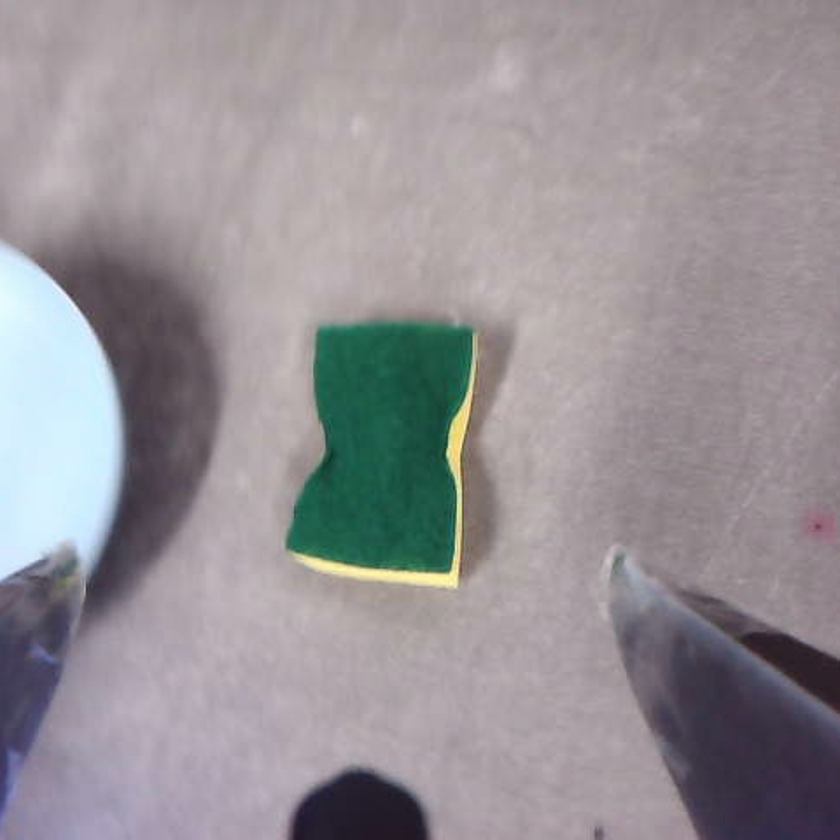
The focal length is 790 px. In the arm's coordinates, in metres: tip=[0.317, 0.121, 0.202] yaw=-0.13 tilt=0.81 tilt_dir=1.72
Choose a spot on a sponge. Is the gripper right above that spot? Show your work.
Sponge: pixel (377, 511)
Where the gripper would land: (477, 671)
Gap right in the image ≈ -0.029 m
Gap up in the image ≈ 0.054 m
Image right, in the arm's axes = (cos(yaw), sin(yaw)) = (cos(-0.13), sin(-0.13)) = (0.992, -0.130)
Image up, in the arm's axes = (-sin(yaw), cos(yaw)) = (0.130, 0.992)
Move = gap right × image right + gap up × image up = -0.029 × (0.992, -0.130) + 0.054 × (0.130, 0.992) = (-0.022, 0.057) m
Target = tip + move = (0.317, 0.121) + (-0.022, 0.057) = (0.295, 0.178) m
Length of the move = √((-0.022)² + 0.057²) = 0.061 m
Lined up (within 0.02 m)? 0.061 ≥ 0.02, so no
